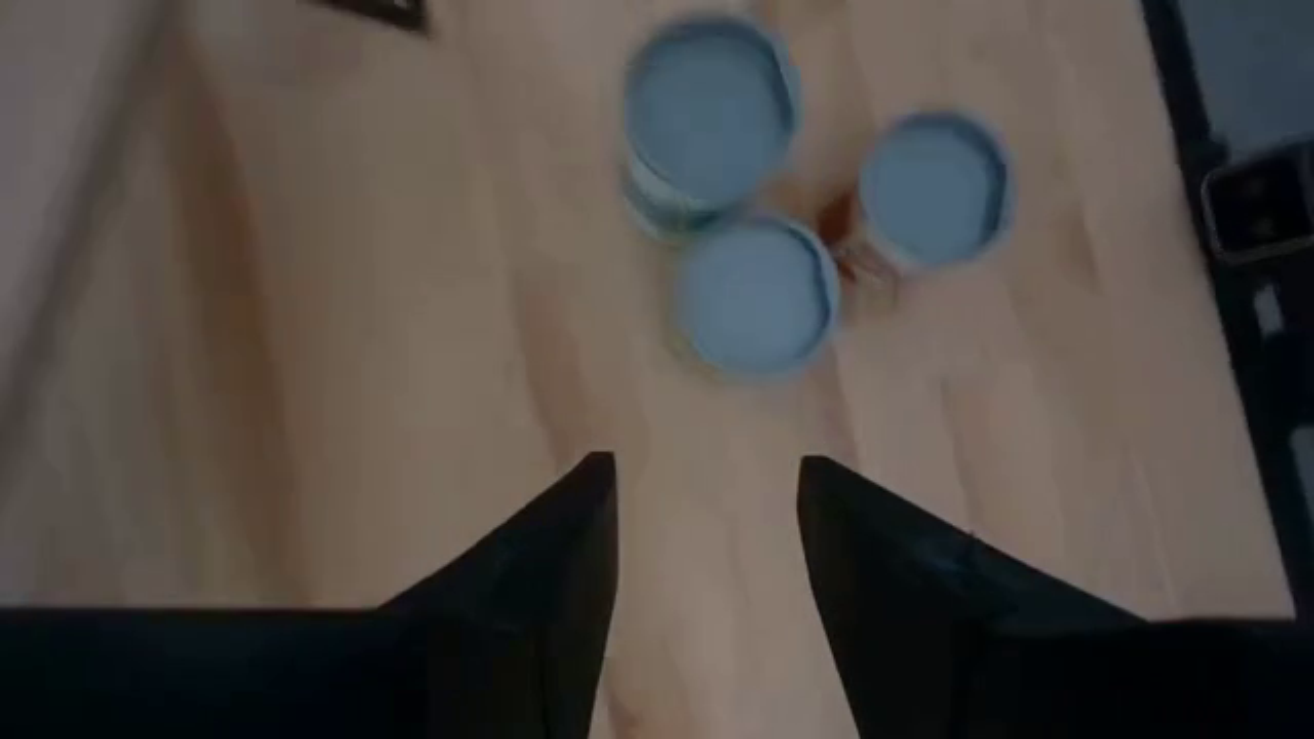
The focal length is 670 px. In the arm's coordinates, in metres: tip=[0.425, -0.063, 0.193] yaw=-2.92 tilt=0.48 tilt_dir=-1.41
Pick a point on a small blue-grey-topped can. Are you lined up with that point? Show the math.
Small blue-grey-topped can: at (713, 74)
Where the gripper would land: (670, 474)
Error right in the picture ≈ 0.012 m
Error up in the picture ≈ 0.143 m
Picture right, in the arm's axes = (cos(yaw), sin(yaw)) = (cos(-2.92), sin(-2.92)) = (-0.976, -0.220)
Picture up, in the arm's axes = (-sin(yaw), cos(yaw)) = (0.220, -0.976)
Move = error right × picture right + error up × picture up = 0.012 × (-0.976, -0.220) + 0.143 × (0.220, -0.976) = (0.020, -0.142) m
Target = tip + move = (0.425, -0.063) + (0.020, -0.142) = (0.445, -0.205) m
Distance to move = √(0.020² + (-0.142)²) = 0.143 m
Lined up (within 0.02 m)? 0.143 ≥ 0.02, so no
